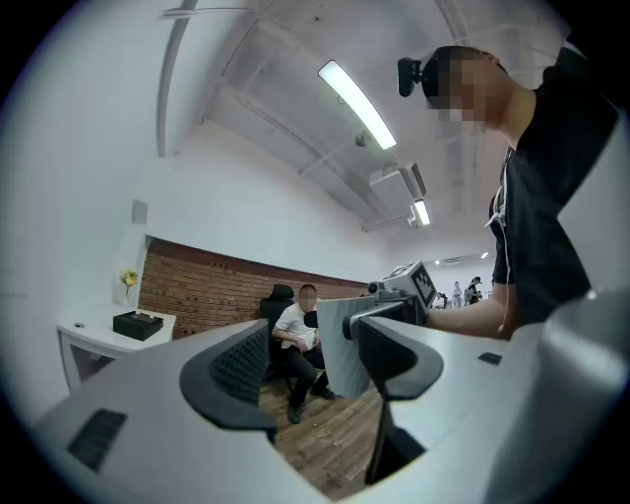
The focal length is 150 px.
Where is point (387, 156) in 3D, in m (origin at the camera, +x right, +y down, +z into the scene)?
(1.130, -1.486, 1.960)

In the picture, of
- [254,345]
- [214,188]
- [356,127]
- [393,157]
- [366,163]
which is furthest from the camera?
[366,163]

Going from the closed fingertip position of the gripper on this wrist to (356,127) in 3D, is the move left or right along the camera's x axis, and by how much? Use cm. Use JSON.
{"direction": "right", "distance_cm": 53.8}

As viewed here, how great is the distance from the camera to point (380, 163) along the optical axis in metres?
2.13

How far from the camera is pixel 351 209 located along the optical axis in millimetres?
3219

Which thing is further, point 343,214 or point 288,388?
point 343,214

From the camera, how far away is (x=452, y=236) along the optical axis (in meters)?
3.14

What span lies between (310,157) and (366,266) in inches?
102.58

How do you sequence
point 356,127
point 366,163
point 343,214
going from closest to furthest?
point 356,127 < point 366,163 < point 343,214

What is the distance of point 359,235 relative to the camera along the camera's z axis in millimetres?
3360

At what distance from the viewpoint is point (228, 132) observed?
1.46m

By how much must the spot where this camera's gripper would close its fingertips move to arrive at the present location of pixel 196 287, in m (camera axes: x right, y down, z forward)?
(-1.174, 0.312, 1.102)

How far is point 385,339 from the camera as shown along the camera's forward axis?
0.206 feet

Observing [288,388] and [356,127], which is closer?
[288,388]

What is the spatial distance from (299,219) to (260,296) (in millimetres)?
1204

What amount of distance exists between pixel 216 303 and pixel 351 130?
264.7 cm

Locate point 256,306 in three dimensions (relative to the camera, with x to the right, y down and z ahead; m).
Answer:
(-0.693, 0.662, 1.631)

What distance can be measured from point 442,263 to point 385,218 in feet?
7.35

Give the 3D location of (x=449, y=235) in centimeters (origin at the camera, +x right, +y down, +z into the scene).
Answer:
(362.2, -40.8, 319.8)

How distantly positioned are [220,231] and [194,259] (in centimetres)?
38.8

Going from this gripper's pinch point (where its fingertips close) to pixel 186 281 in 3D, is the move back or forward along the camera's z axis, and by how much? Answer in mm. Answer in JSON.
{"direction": "forward", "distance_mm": 1046}

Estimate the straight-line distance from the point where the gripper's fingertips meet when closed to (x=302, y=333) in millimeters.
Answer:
1313

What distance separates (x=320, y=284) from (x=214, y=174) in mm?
2136

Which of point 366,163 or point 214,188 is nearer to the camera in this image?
point 214,188

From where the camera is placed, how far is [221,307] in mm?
1358

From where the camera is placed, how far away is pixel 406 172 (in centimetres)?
174.6

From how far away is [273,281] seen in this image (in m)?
1.84
